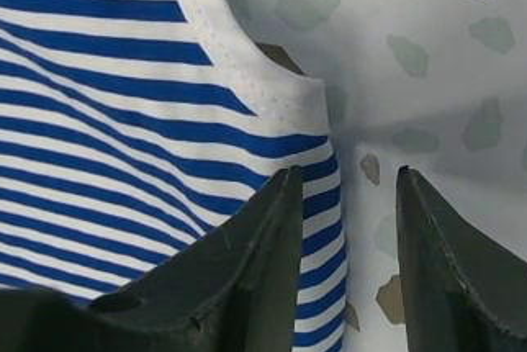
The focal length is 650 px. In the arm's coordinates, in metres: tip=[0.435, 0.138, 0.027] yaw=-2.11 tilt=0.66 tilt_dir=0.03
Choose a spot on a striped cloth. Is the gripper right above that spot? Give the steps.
Striped cloth: pixel (84, 133)
Going straight down, the gripper lands at: (371, 159)
Offset right in the image ≈ -0.089 m
Offset up in the image ≈ -0.005 m (as if seen from straight overhead; perspective puts the point's pixel above the landing spot)
Image right, in the arm's axes = (cos(yaw), sin(yaw)) = (cos(-2.11), sin(-2.11)) = (-0.513, -0.858)
Image up, in the arm's axes = (-sin(yaw), cos(yaw)) = (0.858, -0.513)
Move = offset right × image right + offset up × image up = -0.089 × (-0.513, -0.858) + (-0.005) × (0.858, -0.513) = (0.041, 0.079) m
Target = tip + move = (0.435, 0.138) + (0.041, 0.079) = (0.476, 0.217) m
Length of the move = √(0.041² + 0.079²) = 0.089 m
Lined up (within 0.02 m)? 0.089 ≥ 0.02, so no
